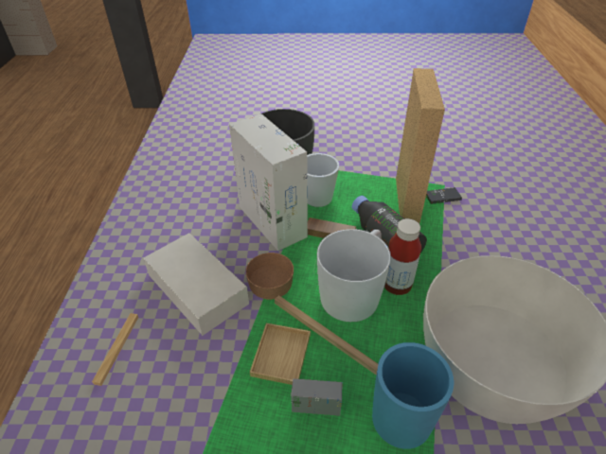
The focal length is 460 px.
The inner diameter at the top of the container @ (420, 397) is 0.07 m.
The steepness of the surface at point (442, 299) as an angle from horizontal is 75 deg.
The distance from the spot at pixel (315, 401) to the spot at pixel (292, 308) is 0.16 m.
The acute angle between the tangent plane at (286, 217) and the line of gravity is 0 deg.
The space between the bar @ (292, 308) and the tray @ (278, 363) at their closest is 0.01 m.
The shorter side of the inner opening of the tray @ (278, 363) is 0.06 m.
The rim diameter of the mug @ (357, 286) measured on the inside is 0.10 m.
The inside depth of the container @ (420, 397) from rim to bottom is 0.10 m.
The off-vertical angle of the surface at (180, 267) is 90 deg.
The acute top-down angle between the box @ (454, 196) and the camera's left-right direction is 10 deg.
